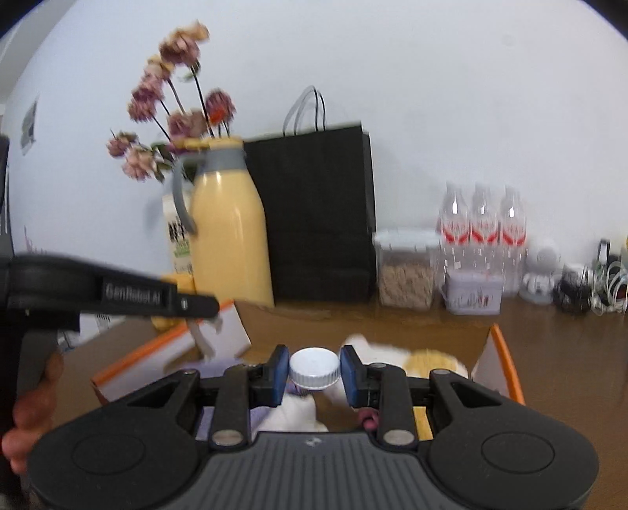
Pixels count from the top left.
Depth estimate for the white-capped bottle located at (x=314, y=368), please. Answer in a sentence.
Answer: The distance between the lens and the white-capped bottle located at (x=314, y=368) is 132 millimetres.
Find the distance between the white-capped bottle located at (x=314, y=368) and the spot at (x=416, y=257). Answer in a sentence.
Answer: The estimated distance from the spot at (x=416, y=257) to the white-capped bottle located at (x=314, y=368) is 390 millimetres.
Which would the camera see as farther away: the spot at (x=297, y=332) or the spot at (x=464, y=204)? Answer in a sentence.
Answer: Seen from the camera, of the spot at (x=297, y=332) and the spot at (x=464, y=204) the further one is the spot at (x=464, y=204).
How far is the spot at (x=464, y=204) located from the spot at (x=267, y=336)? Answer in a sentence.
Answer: The distance of the spot at (x=464, y=204) from the spot at (x=267, y=336) is about 449 millimetres.
